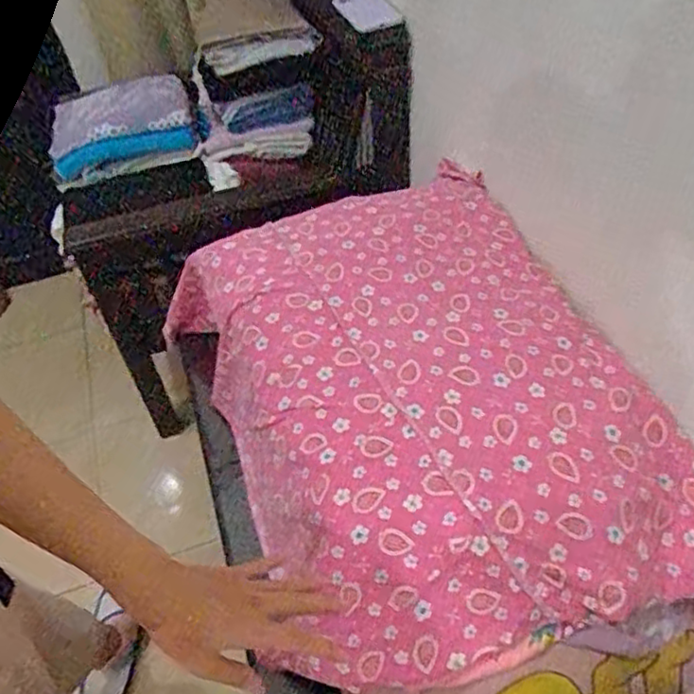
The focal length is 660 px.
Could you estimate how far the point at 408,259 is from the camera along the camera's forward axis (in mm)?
876

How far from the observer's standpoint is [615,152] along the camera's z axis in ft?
2.464

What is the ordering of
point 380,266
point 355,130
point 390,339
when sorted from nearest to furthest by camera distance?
1. point 390,339
2. point 380,266
3. point 355,130

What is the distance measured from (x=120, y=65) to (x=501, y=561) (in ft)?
5.096

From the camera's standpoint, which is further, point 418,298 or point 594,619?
point 418,298

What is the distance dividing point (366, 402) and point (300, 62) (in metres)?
1.037

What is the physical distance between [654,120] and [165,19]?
1324 millimetres

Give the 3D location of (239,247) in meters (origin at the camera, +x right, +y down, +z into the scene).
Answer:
(-0.154, -0.143, 0.940)

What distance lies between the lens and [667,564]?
64.4 cm

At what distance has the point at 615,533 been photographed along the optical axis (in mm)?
630

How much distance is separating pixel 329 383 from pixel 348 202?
0.374 metres

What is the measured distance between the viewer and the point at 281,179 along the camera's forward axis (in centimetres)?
154.8

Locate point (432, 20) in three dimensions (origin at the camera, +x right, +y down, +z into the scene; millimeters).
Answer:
(141, -540, 1086)

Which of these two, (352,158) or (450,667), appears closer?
(450,667)

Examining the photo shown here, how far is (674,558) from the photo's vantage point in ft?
2.123

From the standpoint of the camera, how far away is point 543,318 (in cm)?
78.9

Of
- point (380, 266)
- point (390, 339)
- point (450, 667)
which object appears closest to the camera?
point (450, 667)

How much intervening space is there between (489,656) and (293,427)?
307 millimetres

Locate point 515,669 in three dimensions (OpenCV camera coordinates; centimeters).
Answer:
(16.2, 30.9, 62.9)

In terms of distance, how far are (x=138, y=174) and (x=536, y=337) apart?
1058 mm

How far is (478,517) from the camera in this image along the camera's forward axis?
635 mm

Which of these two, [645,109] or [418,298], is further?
[418,298]

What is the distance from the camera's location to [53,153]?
1.454 m
